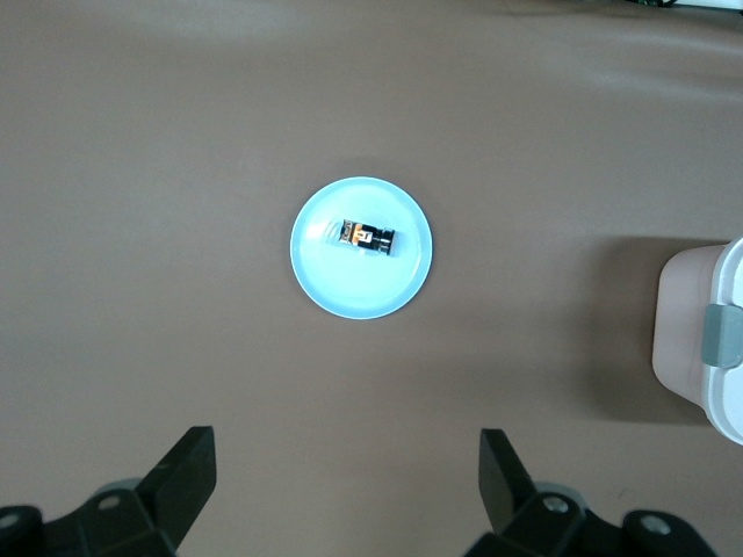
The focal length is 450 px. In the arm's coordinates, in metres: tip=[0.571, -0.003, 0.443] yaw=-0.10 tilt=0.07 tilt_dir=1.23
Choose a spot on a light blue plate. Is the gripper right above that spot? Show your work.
Light blue plate: pixel (356, 283)
Going straight down, the gripper lands at: (362, 323)
Gap right in the picture ≈ -0.006 m
Gap up in the picture ≈ 0.054 m
Picture right, in the arm's axes = (cos(yaw), sin(yaw)) = (cos(-0.10), sin(-0.10)) = (0.995, -0.100)
Picture up, in the arm's axes = (-sin(yaw), cos(yaw)) = (0.100, 0.995)
Move = gap right × picture right + gap up × picture up = -0.006 × (0.995, -0.100) + 0.054 × (0.100, 0.995) = (-0.001, 0.054) m
New position = tip + move = (0.571, -0.003) + (-0.001, 0.054) = (0.570, 0.051) m
Distance to move = √((-0.001)² + 0.054²) = 0.054 m
Lined up (within 0.02 m)? 0.054 ≥ 0.02, so no
